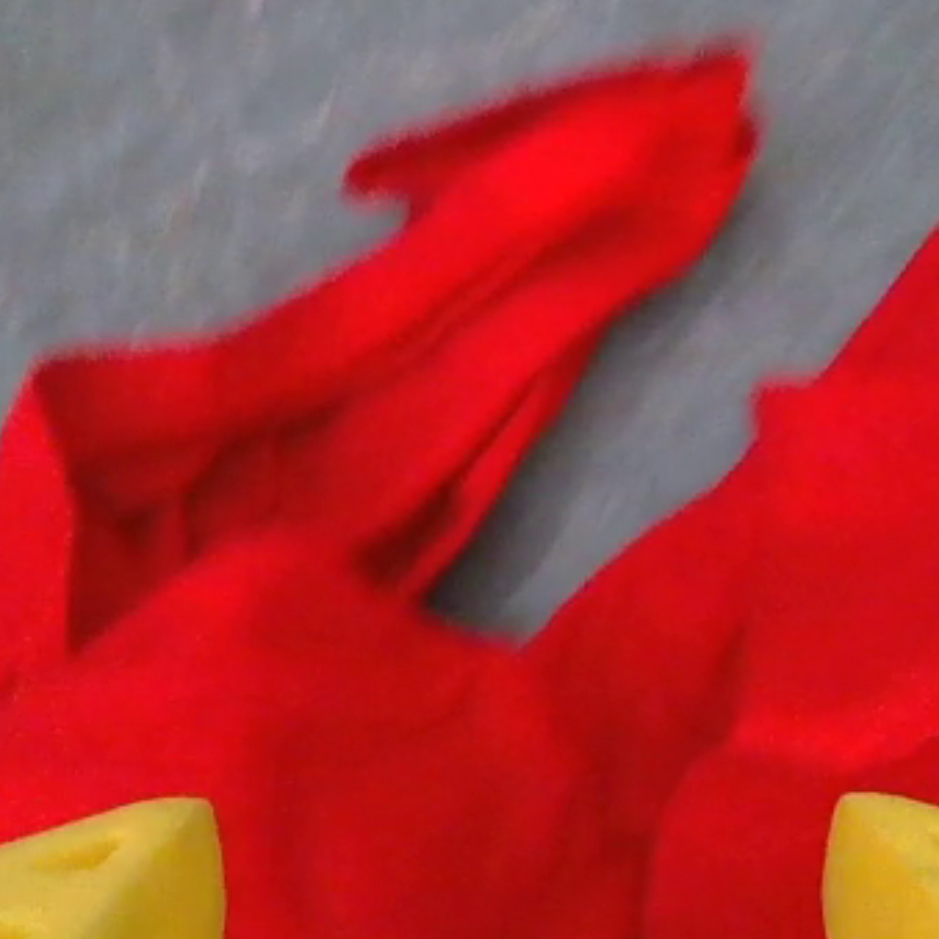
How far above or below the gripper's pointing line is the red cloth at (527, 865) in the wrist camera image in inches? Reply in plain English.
Measured in the wrist cam image, the red cloth at (527, 865)'s vertical distance from the end effector's aim line is 3.6 in down.

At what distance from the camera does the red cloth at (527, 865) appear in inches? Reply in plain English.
Seen from the camera, the red cloth at (527, 865) lies at a depth of 8.1 in.

